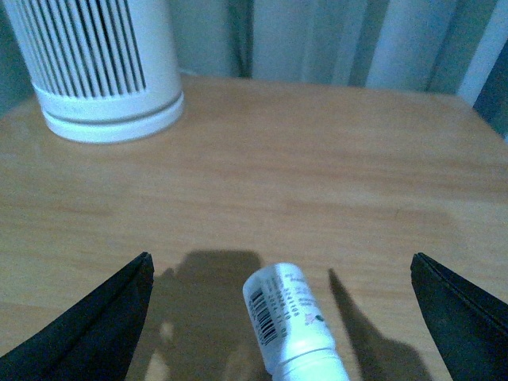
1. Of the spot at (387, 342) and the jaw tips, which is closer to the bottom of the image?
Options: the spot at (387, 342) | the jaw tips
the spot at (387, 342)
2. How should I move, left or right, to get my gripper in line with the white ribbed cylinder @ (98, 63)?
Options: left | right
left
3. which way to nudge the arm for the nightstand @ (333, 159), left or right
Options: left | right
right
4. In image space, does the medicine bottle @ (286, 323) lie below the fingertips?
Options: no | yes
yes
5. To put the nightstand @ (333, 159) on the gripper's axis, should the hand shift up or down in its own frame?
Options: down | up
down
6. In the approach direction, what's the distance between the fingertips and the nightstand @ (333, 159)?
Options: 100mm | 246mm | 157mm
157mm
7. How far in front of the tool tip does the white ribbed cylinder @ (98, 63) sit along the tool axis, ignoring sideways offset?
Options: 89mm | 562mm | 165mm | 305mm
165mm
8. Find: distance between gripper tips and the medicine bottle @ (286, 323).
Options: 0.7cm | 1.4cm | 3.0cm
3.0cm
